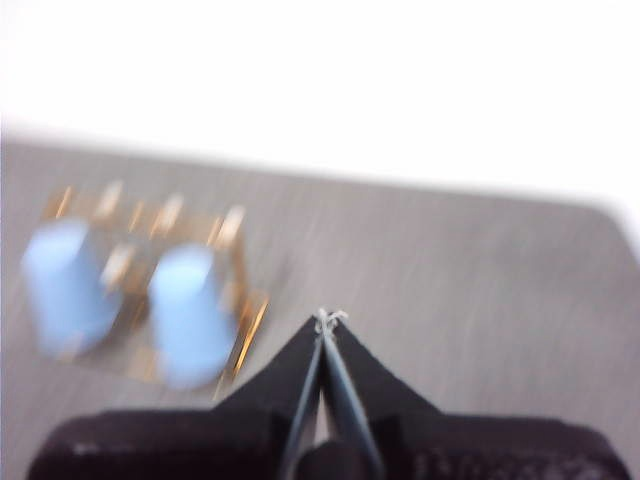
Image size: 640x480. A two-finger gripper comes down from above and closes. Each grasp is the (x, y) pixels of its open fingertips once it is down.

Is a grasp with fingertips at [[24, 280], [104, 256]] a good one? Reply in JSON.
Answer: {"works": true}

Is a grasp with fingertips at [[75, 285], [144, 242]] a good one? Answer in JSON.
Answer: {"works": false, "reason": "slips"}

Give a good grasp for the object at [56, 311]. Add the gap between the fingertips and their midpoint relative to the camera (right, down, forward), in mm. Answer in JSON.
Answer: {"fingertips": [[23, 268], [109, 266]], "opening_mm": 88, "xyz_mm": [-279, 31, 483]}

